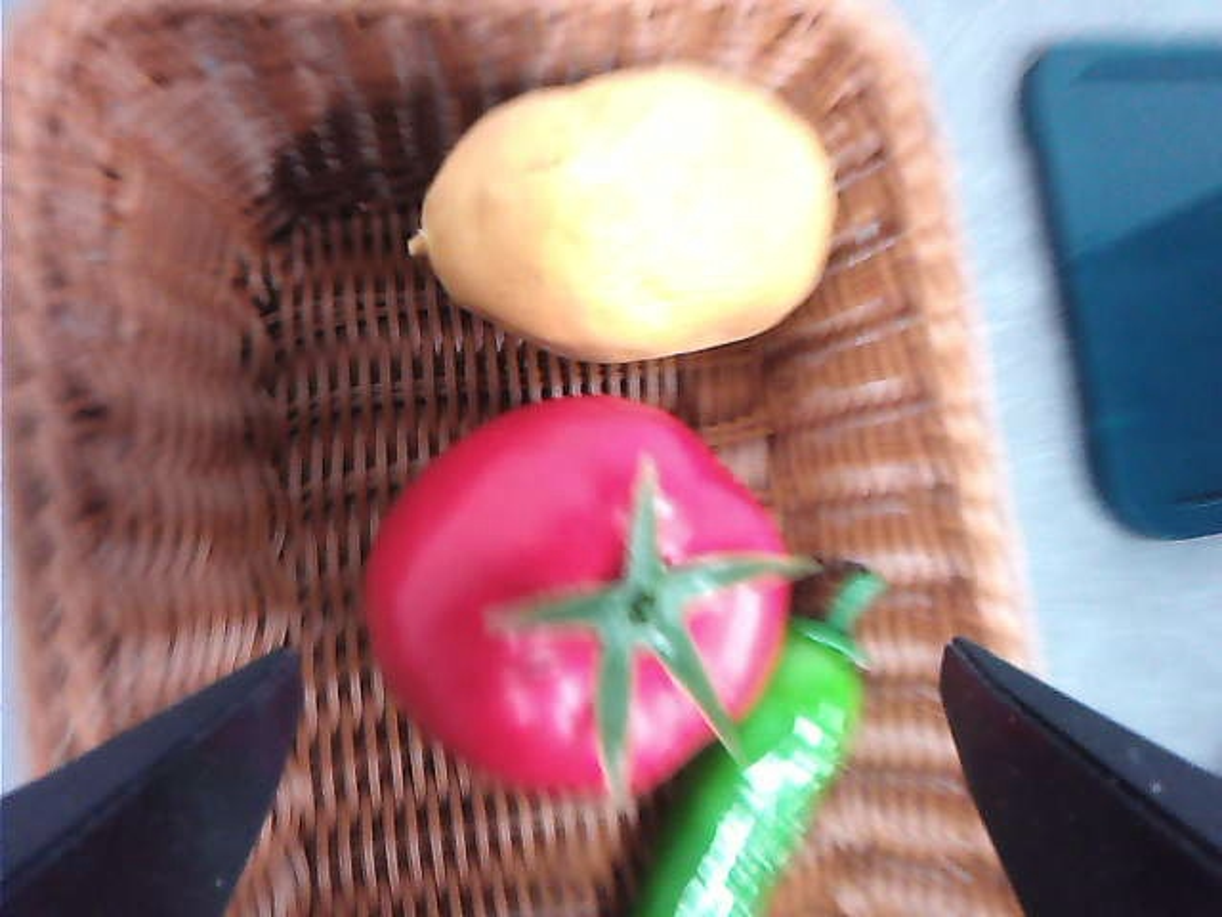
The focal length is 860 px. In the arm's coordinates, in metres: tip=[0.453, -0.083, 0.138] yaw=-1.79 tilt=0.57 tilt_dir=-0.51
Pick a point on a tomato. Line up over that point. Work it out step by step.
Tomato: at (564, 595)
Going straight down, the gripper lands at: (603, 659)
Offset right in the picture ≈ -0.007 m
Offset up in the picture ≈ 0.011 m
Picture right, in the arm's axes = (cos(yaw), sin(yaw)) = (cos(-1.79), sin(-1.79)) = (-0.217, -0.976)
Picture up, in the arm's axes = (-sin(yaw), cos(yaw)) = (0.976, -0.217)
Move = offset right · picture right + offset up · picture up = -0.007 · (-0.217, -0.976) + 0.011 · (0.976, -0.217) = (0.012, 0.004) m
Goal = tip + move = (0.453, -0.083) + (0.012, 0.004) = (0.465, -0.079) m
Length of the move = √(0.012² + 0.004²) = 0.013 m
Lined up already (within 0.02 m)? 0.013 < 0.02, so yes
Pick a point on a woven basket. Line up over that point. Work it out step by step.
Woven basket: at (174, 383)
Going straight down, the gripper lands at: (603, 659)
Offset right in the picture ≈ -0.086 m
Offset up in the picture ≈ 0.058 m
Picture right, in the arm's axes = (cos(yaw), sin(yaw)) = (cos(-1.79), sin(-1.79)) = (-0.217, -0.976)
Picture up, in the arm's axes = (-sin(yaw), cos(yaw)) = (0.976, -0.217)
Move = offset right · picture right + offset up · picture up = -0.086 · (-0.217, -0.976) + 0.058 · (0.976, -0.217) = (0.075, 0.071) m
Goal = tip + move = (0.453, -0.083) + (0.075, 0.071) = (0.528, -0.012) m
Length of the move = √(0.075² + 0.071²) = 0.103 m
Lined up already (within 0.02 m)? 0.103 ≥ 0.02, so no
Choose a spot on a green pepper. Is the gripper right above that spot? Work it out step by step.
Green pepper: at (764, 774)
Going straight down, the gripper lands at: (603, 659)
Offset right in the picture ≈ 0.043 m
Offset up in the picture ≈ -0.027 m
Picture right, in the arm's axes = (cos(yaw), sin(yaw)) = (cos(-1.79), sin(-1.79)) = (-0.217, -0.976)
Picture up, in the arm's axes = (-sin(yaw), cos(yaw)) = (0.976, -0.217)
Move = offset right · picture right + offset up · picture up = 0.043 · (-0.217, -0.976) + (-0.027) · (0.976, -0.217) = (-0.036, -0.036) m
Goal = tip + move = (0.453, -0.083) + (-0.036, -0.036) = (0.417, -0.119) m
Length of the move = √((-0.036)² + (-0.036)²) = 0.051 m
Lined up (within 0.02 m)? 0.051 ≥ 0.02, so no
